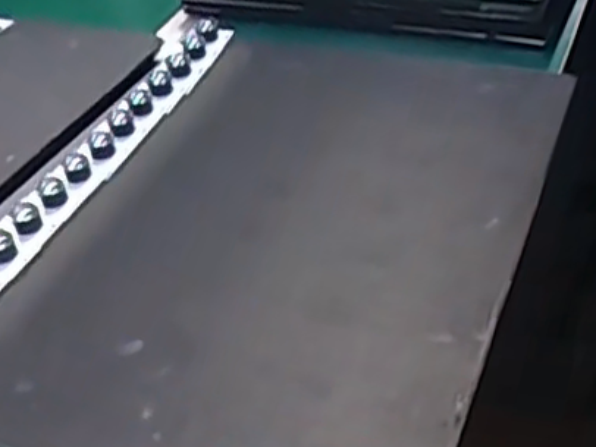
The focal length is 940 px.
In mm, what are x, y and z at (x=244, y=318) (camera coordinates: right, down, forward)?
(-33, 59, 577)

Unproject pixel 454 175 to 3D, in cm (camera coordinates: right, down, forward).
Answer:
(11.6, -3.6, 69.8)

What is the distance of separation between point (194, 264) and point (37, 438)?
0.514ft

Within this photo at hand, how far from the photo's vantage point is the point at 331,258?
62.2 centimetres

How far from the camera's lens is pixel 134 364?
562 mm

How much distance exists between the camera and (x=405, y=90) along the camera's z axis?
2.605ft

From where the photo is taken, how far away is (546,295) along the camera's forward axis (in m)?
1.908

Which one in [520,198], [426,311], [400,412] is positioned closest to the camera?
[400,412]

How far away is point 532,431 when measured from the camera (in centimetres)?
105.1

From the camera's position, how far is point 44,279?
0.612 metres

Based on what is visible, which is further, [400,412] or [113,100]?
[113,100]

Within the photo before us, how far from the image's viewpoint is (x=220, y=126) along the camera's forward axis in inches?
30.55

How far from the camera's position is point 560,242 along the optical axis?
1.833m

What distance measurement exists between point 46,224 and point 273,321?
0.664 feet

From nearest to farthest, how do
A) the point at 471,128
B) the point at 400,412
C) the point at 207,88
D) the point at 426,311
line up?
the point at 400,412 < the point at 426,311 < the point at 471,128 < the point at 207,88

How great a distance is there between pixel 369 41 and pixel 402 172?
8.15 inches

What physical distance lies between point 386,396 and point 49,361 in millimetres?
202

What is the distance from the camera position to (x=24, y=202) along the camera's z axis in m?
0.677

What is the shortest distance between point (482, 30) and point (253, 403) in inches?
18.18

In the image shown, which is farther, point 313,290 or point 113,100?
point 113,100

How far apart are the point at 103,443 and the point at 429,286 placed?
224 millimetres

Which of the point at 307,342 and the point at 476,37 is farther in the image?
the point at 476,37

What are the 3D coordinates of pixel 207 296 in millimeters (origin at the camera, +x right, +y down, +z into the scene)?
(-57, 46, 593)
